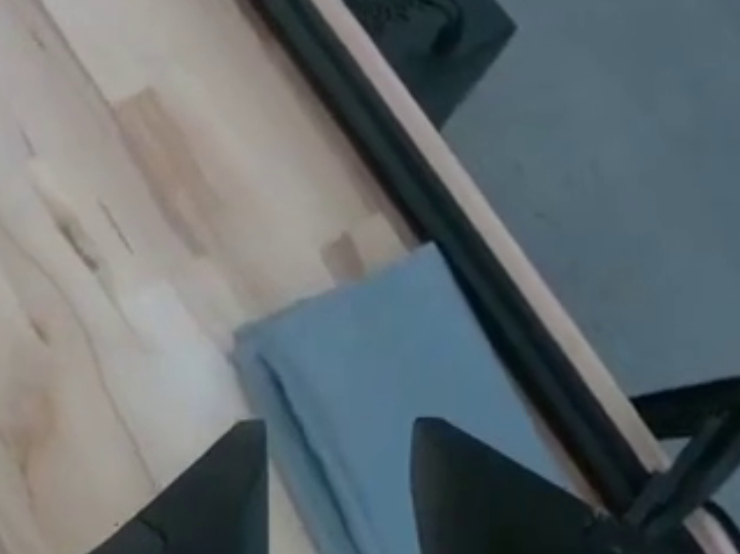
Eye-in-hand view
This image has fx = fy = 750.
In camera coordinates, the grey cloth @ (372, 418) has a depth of 13.3 in.
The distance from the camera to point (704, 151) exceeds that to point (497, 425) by 47.6 in.
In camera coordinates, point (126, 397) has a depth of 13.0 in.
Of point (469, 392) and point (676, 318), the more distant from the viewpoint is point (676, 318).
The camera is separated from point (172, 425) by 13.1 in.
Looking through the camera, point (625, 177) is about 59.1 in away.
